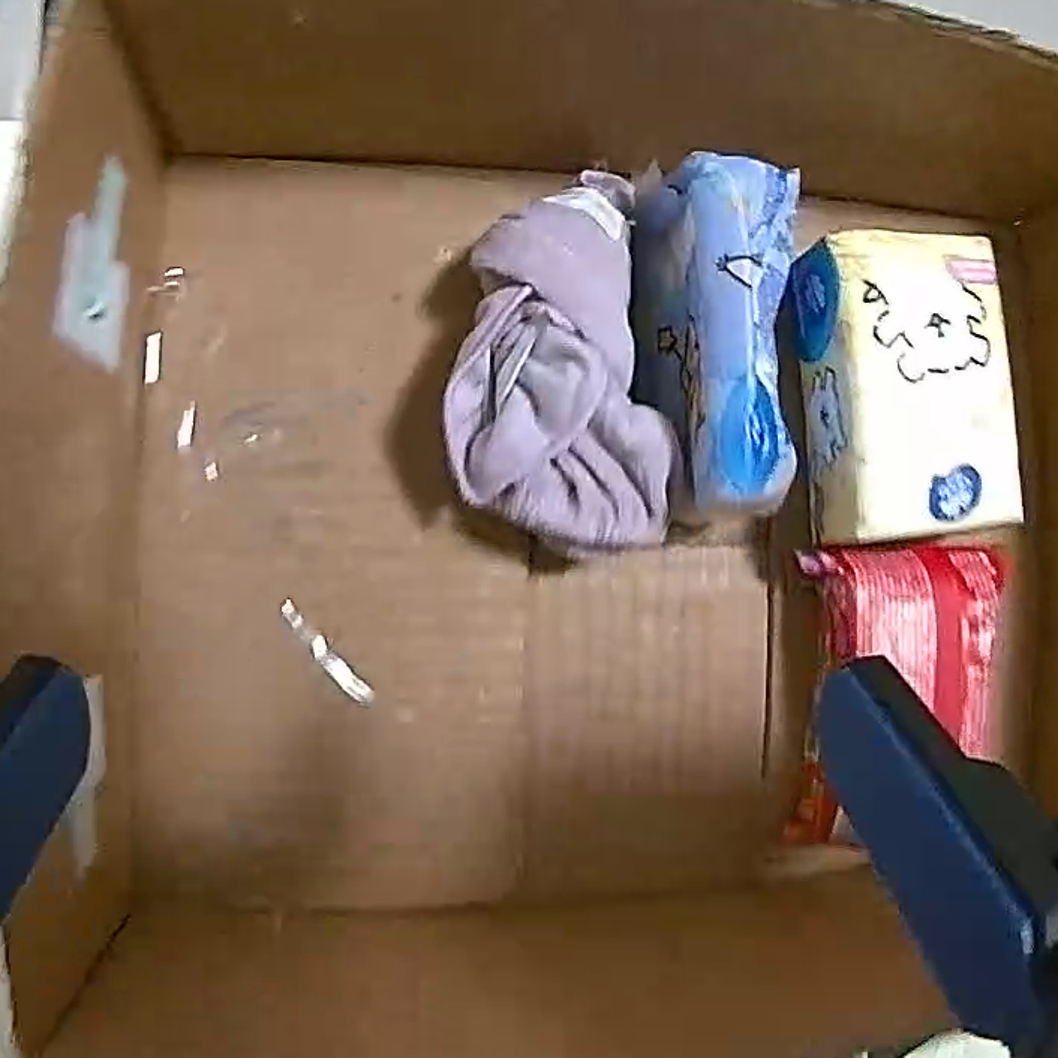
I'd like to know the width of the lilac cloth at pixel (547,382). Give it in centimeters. 5.3 centimeters or so.
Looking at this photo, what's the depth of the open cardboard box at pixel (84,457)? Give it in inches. The camera is 9.0 inches from the open cardboard box at pixel (84,457).
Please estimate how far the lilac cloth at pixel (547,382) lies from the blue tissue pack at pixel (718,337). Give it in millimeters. About 48 millimeters, straight-line.
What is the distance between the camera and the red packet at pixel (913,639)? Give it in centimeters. Around 24.8 centimeters.
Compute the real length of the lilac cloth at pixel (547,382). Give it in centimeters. Looks like 9.7 centimeters.
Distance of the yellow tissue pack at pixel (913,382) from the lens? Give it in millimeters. It's about 250 millimeters away.
